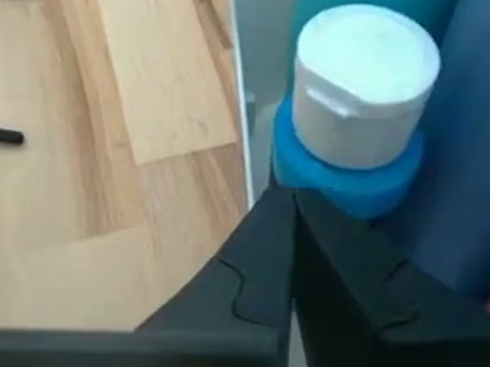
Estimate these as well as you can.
**Question:** Let's figure out how wide the white cap at [366, 52] is. [cm] Just the number.
**Answer:** 2.4

**Question:** What's the distance to the white cap at [366, 52] from the camera position in cm? Just the number.
**Answer:** 10.8

